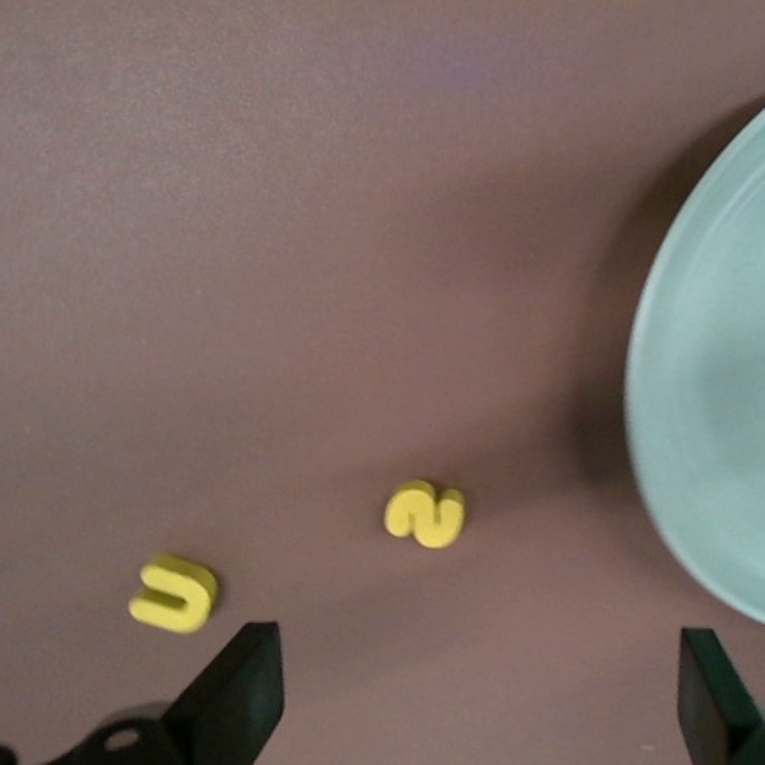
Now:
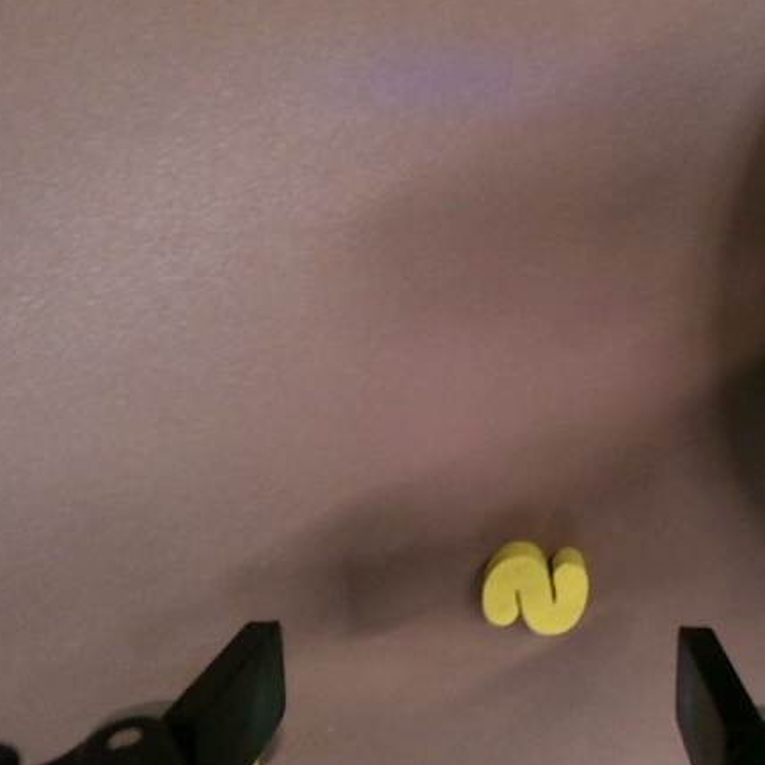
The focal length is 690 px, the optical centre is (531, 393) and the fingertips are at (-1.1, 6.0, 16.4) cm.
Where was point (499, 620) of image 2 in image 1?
[396, 532]
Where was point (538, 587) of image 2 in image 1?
[427, 513]
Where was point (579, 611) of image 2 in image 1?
[453, 533]
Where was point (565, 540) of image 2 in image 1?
[451, 482]
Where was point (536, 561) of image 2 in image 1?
[428, 495]
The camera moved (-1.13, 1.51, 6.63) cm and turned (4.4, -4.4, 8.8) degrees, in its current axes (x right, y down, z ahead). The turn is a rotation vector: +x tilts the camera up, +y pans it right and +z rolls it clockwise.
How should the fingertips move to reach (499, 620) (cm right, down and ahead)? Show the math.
In image 1: (396, 532)
Lens distortion: small
Corrected for the turn = (396, 532) rotated by (-4.4, 4.4, -8.8) degrees = (475, 601)
Shift in x = 475 − 499 = -24 px
Pixels from centre = 475 − 531 = -56 px
Depth = (focal length × move right − pixels from centre × move ahead) / shift = (690 × (-1.13) − (-56) × 6.63) / (-24) = (-779.7 − (-371.28)) / (-24) = -408.42 / (-24) = 17.0 cm
Right of the camera = (x − centre x) × depth / focal length = (499 − 531) × 17.0 / 690 = -0.8 cm
Down from the camera = (y − centre y) × depth / focal length = (620 − 393) × 17.0 / 690 = 5.6 cm
From the fingertips = (right, down, depth) − fingertips = (-0.8, 5.6, 17.0) − (-1.1, 6.0, 16.4) = (0.3, -0.4, 0.6) cm
Would the fingertips close on that exact spot? maybe
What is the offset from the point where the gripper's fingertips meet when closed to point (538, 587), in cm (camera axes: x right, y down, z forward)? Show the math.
In image 1: (427, 513)
Lens distortion: small
Corrected for the turn = (427, 513) rotated by (-4.4, 4.4, -8.8) degrees = (503, 578)
Shift in x = 503 − 538 = -35 px
Pixels from centre = 503 − 531 = -28 px
Depth = (focal length × move right − pixels from centre × move ahead) / shift = (690 × (-1.13) − (-28) × 6.63) / (-35) = (-779.7 − (-185.64)) / (-35) = -594.06 / (-35) = 17.0 cm
Right of the camera = (x − centre x) × depth / focal length = (538 − 531) × 17.0 / 690 = 0.2 cm
Down from the camera = (y − centre y) × depth / focal length = (587 − 393) × 17.0 / 690 = 4.8 cm
From the fingertips = (right, down, depth) − fingertips = (0.2, 4.8, 17.0) − (-1.1, 6.0, 16.4) = (1.3, -1.2, 0.6) cm
Would the fingertips close on that exact spot? maybe
